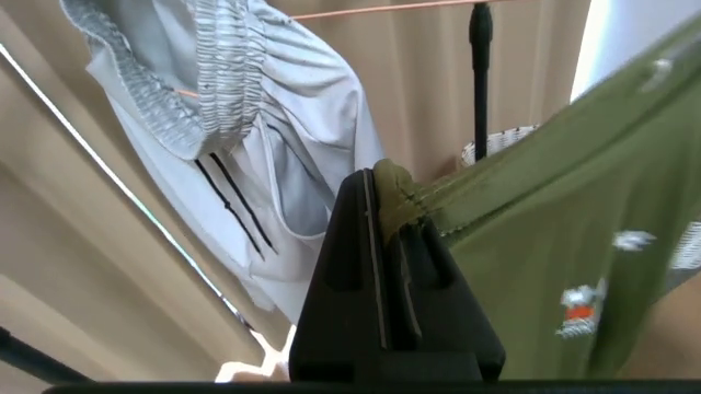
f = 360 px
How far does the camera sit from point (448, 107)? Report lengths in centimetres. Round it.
85 centimetres.
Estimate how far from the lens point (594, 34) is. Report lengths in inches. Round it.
40 inches.
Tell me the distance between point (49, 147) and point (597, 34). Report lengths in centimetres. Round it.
132 centimetres.
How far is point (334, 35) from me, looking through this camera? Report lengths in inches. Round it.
24 inches.
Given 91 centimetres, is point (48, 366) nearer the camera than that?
Yep.
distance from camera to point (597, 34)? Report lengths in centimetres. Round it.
102 centimetres.
